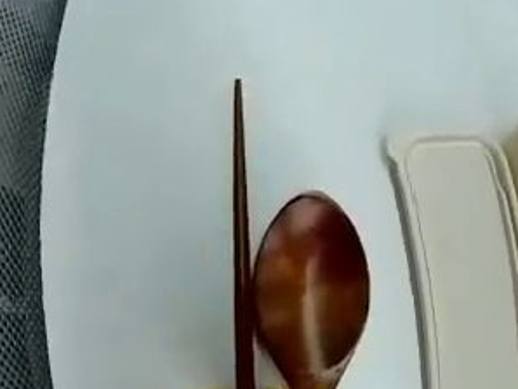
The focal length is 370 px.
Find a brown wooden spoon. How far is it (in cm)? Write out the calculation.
Position in the image: (310, 266)
Edges: (254, 296), (369, 296)
Apparent size = 369 − 254 = 115 px
Real size ≈ 3.9 cm
Distance from the camera = focal length × real size ÷ apparent size = 370 × 3.9 ÷ 115 = 12.5 cm
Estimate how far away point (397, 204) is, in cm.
13.6
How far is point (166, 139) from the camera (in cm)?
14.5
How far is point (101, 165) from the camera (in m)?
0.144
